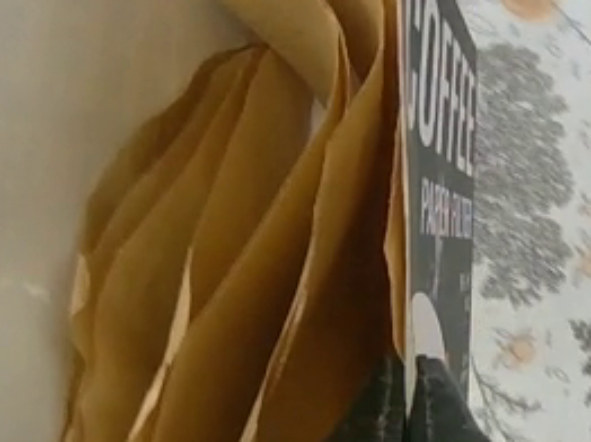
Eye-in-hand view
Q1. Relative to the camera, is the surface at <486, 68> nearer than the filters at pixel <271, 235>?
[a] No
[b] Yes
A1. a

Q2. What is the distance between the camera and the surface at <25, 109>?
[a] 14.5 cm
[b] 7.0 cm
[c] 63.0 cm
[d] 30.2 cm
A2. a

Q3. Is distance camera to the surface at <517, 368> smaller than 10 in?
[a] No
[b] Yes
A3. a

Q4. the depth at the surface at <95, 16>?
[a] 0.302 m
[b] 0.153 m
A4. b

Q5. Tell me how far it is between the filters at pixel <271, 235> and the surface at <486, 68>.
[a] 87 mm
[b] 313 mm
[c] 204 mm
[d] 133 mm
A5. b

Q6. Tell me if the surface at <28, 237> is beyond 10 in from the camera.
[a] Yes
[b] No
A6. b

